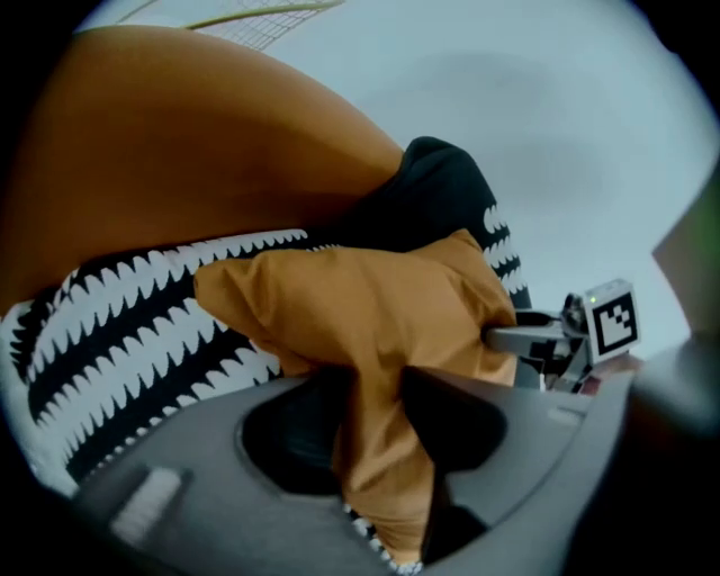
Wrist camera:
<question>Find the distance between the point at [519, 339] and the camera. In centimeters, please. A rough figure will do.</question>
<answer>15</answer>
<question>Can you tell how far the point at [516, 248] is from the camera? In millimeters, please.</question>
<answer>323</answer>
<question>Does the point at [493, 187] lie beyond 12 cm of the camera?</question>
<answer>yes</answer>
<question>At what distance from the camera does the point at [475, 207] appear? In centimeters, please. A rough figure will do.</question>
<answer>26</answer>
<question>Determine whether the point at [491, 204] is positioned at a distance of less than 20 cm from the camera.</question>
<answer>no</answer>
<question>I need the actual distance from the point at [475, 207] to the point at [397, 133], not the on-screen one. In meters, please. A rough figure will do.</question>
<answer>0.28</answer>
